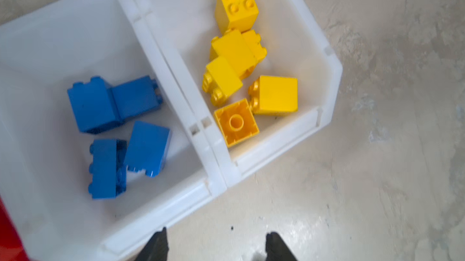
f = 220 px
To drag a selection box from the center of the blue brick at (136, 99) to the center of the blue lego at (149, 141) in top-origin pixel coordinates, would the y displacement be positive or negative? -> Positive.
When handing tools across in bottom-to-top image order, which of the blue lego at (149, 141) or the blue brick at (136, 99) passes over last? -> The blue brick.
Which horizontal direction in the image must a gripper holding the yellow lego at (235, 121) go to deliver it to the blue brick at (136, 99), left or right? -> Left.
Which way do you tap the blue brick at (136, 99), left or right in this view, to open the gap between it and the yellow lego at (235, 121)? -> Left.
